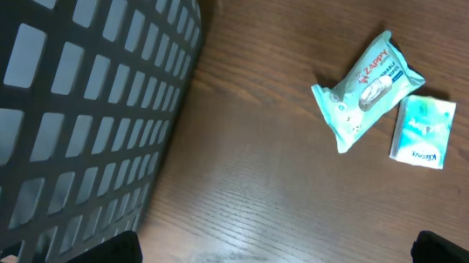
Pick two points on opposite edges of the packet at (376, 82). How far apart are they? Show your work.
Actual size ≈ 10.5 cm
Opposite edges: (325, 121), (405, 61)
Size in the image = √((405 - 325)² + (121 - 61)²) = 100 px
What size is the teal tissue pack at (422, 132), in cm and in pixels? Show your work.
Actual size ≈ 7.5 cm
Opposite edges: (415, 165), (430, 98)
Size in the image = √((430 - 415)² + (165 - 98)²) = 69 px
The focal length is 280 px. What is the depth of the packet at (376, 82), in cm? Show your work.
Depth = focal length × actual size / size in the image = 280 × 10.5 / 100 = 29.4 cm
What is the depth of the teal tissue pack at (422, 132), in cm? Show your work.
Depth = focal length × actual size / size in the image = 280 × 7.5 / 69 = 30.4 cm
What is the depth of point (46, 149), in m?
0.146
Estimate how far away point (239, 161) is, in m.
0.351
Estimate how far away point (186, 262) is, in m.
0.360
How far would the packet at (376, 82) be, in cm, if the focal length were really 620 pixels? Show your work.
Depth = focal length × actual size / size in the image = 620 × 10.5 / 100 = 65.1 cm
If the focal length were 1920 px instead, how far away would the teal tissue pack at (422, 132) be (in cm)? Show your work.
Depth = focal length × actual size / size in the image = 1920 × 7.5 / 69 = 208.7 cm
